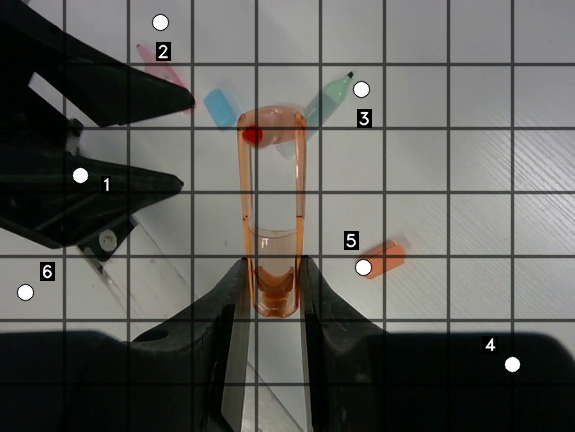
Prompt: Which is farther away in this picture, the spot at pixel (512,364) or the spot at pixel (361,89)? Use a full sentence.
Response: Depth comparison of the spot at pixel (512,364) and the spot at pixel (361,89): the farther is the spot at pixel (361,89).

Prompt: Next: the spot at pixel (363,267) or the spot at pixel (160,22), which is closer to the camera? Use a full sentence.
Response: Looking at the spot at pixel (363,267) and the spot at pixel (160,22), what sits nearer the lens is the spot at pixel (363,267).

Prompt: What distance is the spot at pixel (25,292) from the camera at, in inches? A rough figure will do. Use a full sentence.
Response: Measured from the camera, the spot at pixel (25,292) is 21 inches away.

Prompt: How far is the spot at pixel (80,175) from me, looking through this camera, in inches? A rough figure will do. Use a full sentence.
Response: In this image, the depth of the spot at pixel (80,175) is roughly 7 inches.

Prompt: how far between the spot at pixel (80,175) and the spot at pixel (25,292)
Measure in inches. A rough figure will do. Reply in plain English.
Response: Straight-line distance, the spot at pixel (80,175) to the spot at pixel (25,292): 19 inches.

